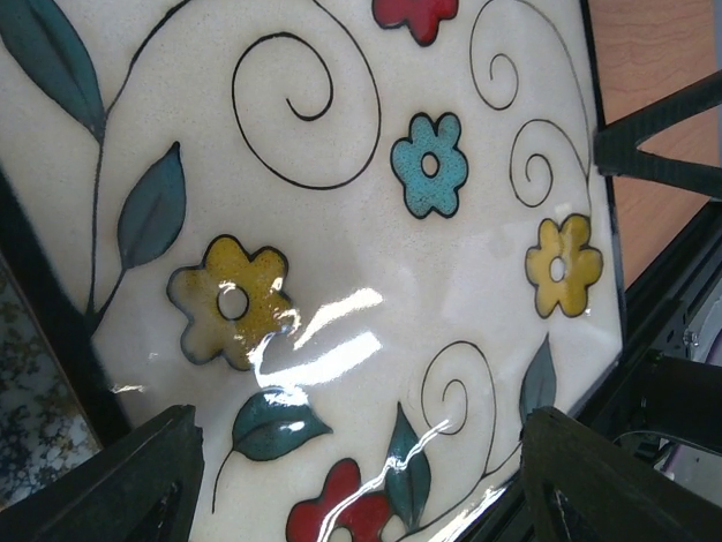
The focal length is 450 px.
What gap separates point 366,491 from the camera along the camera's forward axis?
0.468 feet

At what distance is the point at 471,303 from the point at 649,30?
1.033 ft

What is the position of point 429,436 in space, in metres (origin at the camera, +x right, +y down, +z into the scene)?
(0.024, 0.059, 0.160)

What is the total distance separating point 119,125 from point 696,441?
391 mm

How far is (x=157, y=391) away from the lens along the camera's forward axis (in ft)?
0.329

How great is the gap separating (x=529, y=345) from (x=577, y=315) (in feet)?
0.129

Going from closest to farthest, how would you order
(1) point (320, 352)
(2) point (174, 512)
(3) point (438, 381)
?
(2) point (174, 512), (1) point (320, 352), (3) point (438, 381)

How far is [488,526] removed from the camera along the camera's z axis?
250 mm

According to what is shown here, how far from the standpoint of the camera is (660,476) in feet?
0.203

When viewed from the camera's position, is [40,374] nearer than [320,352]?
Yes

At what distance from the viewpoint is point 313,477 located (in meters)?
0.128

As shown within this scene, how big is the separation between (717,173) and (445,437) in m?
0.145

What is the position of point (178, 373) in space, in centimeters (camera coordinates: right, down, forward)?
(-4.2, 2.4, 10.3)

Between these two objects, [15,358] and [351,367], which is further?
[351,367]

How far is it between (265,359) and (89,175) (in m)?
0.059

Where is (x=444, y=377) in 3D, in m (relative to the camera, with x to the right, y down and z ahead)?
(0.030, 0.039, 0.164)

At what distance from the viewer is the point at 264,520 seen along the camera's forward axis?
0.119 metres

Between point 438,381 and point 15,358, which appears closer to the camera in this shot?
point 15,358

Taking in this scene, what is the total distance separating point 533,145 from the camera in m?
0.191

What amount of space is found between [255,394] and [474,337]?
92mm

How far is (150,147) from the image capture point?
9.8 cm

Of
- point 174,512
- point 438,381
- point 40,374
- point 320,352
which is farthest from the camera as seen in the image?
point 438,381

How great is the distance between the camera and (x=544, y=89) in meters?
0.192
